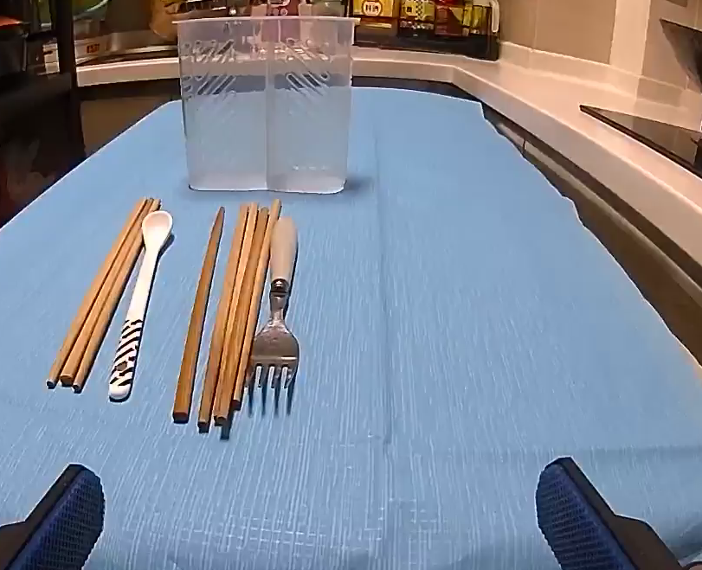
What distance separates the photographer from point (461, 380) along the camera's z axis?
0.815 feet

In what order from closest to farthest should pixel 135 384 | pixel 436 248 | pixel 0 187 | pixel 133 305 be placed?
pixel 135 384 → pixel 133 305 → pixel 436 248 → pixel 0 187

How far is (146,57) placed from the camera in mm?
1330

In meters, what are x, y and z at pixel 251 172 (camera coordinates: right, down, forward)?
(-0.086, -0.099, 0.452)

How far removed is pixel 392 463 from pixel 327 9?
152.2 cm

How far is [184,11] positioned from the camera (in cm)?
128.7

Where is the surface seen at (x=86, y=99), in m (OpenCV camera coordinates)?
(-0.564, -0.415, 1.005)

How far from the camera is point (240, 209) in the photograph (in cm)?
40.7

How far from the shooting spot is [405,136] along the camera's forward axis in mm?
639

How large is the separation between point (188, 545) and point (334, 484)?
0.194 feet

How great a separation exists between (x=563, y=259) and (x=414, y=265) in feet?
0.391

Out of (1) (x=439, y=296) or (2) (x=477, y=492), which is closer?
(2) (x=477, y=492)

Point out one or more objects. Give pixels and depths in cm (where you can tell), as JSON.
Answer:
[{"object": "striped handle", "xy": [141, 297], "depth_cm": 28.8}, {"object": "pale handle", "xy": [284, 251], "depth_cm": 33.4}, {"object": "clear two-compartment plastic holder", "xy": [265, 103]}, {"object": "blue cloth", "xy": [458, 380], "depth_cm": 24.8}]

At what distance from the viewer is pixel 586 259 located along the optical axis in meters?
0.378

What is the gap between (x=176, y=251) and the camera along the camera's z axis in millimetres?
350

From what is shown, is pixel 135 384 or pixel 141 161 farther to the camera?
pixel 141 161

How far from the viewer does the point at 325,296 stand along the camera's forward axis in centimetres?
30.6

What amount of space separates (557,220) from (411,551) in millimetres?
348
